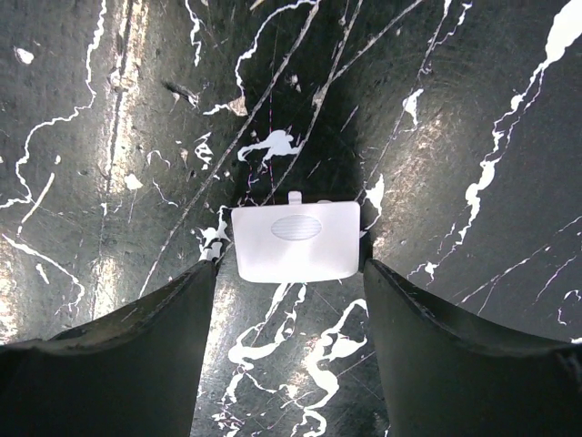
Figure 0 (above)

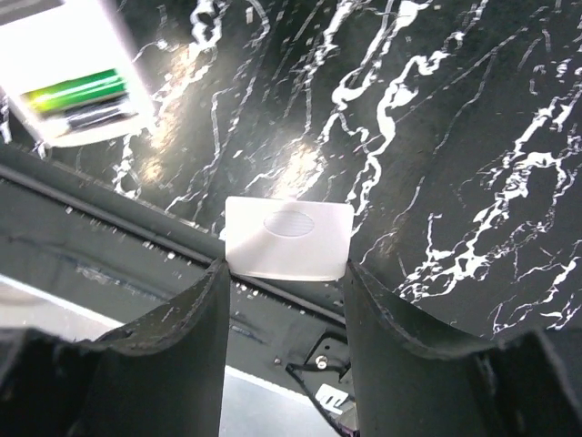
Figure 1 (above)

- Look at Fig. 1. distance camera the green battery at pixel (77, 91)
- Approx. 14.5 cm
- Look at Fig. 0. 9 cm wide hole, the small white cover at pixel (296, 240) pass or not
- Yes
